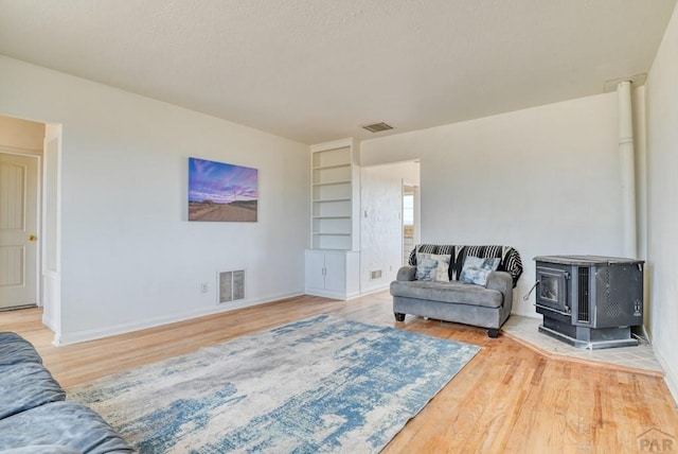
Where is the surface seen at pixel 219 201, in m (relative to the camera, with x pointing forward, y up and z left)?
(4.52, 0.34, 1.55)

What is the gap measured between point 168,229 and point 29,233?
2.37 m

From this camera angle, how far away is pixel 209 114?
437 cm

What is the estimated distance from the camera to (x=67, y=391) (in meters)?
2.27

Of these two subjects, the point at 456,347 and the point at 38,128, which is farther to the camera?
the point at 38,128

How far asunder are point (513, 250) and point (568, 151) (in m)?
1.26

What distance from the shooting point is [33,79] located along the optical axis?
3.08 meters

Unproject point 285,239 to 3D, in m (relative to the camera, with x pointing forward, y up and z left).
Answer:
(5.49, -0.19, 0.84)

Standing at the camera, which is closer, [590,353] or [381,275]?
[590,353]

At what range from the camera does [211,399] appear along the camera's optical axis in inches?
85.4

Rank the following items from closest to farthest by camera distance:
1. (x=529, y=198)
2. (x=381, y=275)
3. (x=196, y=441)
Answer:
(x=196, y=441) → (x=529, y=198) → (x=381, y=275)

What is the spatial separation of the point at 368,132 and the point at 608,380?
156 inches

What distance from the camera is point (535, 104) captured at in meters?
3.99

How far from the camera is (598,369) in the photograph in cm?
265

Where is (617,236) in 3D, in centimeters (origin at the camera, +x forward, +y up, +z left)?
(361, -9, -288)

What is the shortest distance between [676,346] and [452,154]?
3119mm

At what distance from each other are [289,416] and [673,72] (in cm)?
330

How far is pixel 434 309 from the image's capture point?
3770mm

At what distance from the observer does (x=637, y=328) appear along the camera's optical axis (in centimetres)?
334

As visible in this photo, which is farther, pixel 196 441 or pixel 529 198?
pixel 529 198

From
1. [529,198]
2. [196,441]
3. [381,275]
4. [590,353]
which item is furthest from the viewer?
[381,275]

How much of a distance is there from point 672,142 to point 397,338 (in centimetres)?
258

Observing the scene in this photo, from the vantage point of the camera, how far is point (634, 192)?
11.1 ft
